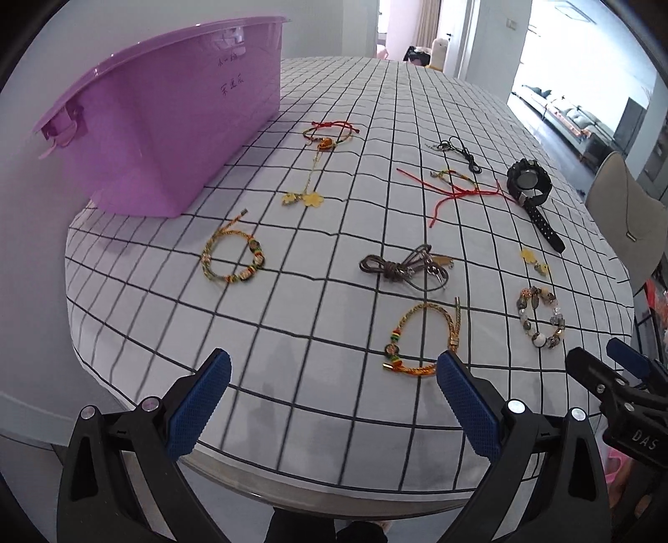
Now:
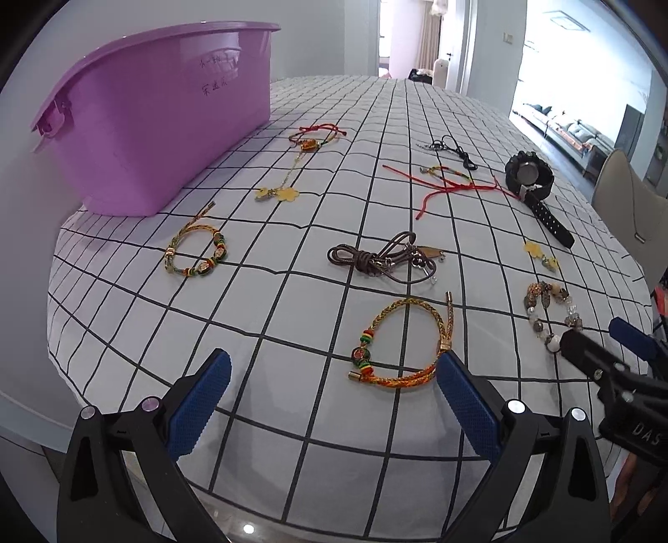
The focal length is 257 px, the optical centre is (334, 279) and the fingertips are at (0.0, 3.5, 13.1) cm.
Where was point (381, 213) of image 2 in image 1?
[399, 221]
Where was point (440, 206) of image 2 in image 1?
[449, 213]
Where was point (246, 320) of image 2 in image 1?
[294, 324]
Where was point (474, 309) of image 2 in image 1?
[476, 310]
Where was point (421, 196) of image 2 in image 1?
[433, 203]
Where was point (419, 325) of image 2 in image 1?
[434, 324]
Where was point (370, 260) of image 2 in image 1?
[395, 270]
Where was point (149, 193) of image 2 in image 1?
[172, 196]
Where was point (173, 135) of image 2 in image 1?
[194, 137]
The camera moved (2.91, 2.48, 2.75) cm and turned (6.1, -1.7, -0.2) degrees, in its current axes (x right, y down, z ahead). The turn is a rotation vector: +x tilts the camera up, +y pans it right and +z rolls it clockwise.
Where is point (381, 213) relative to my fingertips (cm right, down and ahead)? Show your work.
Same point in image 1: (399, 221)
Lens distortion: small
Without the rotation = (399, 221) rotated by (-6.1, 1.7, 0.2) degrees = (406, 249)
Parallax in y = 249 − 213 = 36 px
Pixels from centre = 249 − 279 = -30 px
Depth = (focal length × move down − pixels from centre × move ahead) / parallax = (257 × 2.48 − (-30) × 2.75) / 36 = (637.36 − (-82.5)) / 36 = 719.86 / 36 = 20.0 cm
Right of the camera ≈ 3.8 cm
Down from the camera ≈ -5.3 cm
From the fingertips = (right, down, depth) − fingertips = (3.8, -5.3, 20.0) − (0.0, 3.5, 13.1) = (3.8, -8.8, 6.9) cm
Between the fingers? no
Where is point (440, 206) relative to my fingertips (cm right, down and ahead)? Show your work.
Same point in image 1: (449, 213)
Lens distortion: small
Without the rotation = (449, 213) rotated by (-6.1, 1.7, 0.2) degrees = (456, 241)
Parallax in y = 241 − 206 = 35 px
Pixels from centre = 241 − 279 = -38 px
Depth = (focal length × move down − pixels from centre × move ahead) / parallax = (257 × 2.48 − (-38) × 2.75) / 35 = (637.36 − (-104.5)) / 35 = 741.86 / 35 = 21.2 cm
Right of the camera ≈ 9.6 cm
Down from the camera ≈ -6.6 cm
From the fingertips = (right, down, depth) − fingertips = (9.6, -6.6, 21.2) − (0.0, 3.5, 13.1) = (9.6, -10.1, 8.1) cm
Between the fingers? no
